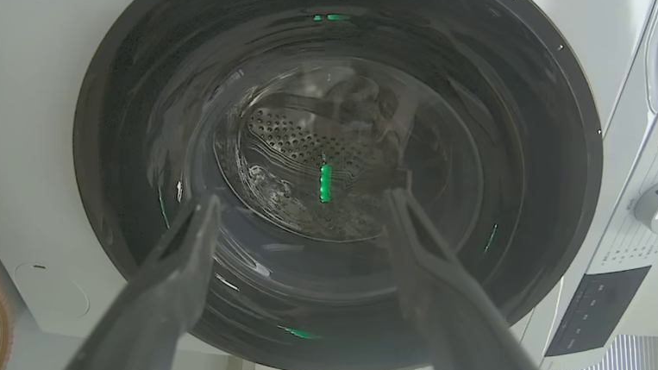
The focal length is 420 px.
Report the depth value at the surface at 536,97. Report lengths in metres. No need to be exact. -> 0.35
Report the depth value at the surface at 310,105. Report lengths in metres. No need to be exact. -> 0.45
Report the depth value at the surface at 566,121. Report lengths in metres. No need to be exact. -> 0.36
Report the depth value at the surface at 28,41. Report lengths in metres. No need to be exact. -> 0.39
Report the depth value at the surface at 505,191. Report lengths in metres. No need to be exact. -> 0.41
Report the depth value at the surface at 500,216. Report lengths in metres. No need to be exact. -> 0.43
